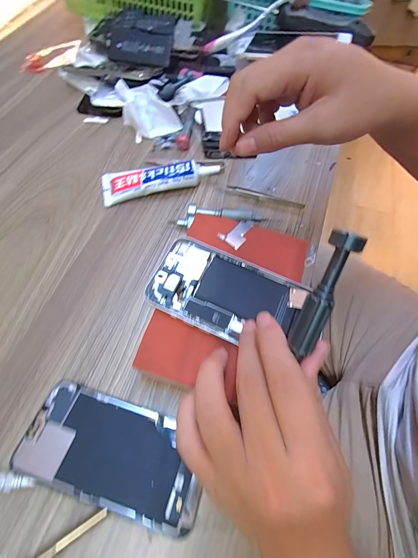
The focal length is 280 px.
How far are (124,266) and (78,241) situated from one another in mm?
63

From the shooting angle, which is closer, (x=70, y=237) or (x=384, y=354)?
(x=70, y=237)

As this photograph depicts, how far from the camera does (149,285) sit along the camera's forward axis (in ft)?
0.78

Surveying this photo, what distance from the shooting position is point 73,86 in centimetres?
43.1

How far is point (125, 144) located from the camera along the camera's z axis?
380 mm

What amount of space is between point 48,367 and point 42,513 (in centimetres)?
10.5

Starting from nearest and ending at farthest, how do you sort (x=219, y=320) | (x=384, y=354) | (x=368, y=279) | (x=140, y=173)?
(x=219, y=320) → (x=140, y=173) → (x=384, y=354) → (x=368, y=279)

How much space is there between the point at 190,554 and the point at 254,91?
0.34 metres

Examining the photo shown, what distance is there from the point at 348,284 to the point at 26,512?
0.49 m

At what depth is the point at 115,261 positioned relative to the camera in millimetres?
302

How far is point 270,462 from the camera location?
0.491ft

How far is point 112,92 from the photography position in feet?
1.31

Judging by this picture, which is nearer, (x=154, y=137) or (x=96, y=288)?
(x=96, y=288)

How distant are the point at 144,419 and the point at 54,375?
0.09m

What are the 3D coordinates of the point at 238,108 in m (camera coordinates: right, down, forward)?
(0.024, -0.137, 0.228)

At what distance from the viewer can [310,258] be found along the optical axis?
0.31m

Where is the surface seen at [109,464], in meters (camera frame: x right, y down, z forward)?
(-0.076, 0.141, 0.215)

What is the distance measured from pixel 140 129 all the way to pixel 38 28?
0.35m

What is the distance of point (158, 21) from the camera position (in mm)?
439

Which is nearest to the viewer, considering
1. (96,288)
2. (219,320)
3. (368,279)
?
(219,320)

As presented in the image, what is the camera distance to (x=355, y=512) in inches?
12.74

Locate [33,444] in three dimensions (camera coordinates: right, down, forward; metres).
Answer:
(-0.135, 0.127, 0.216)
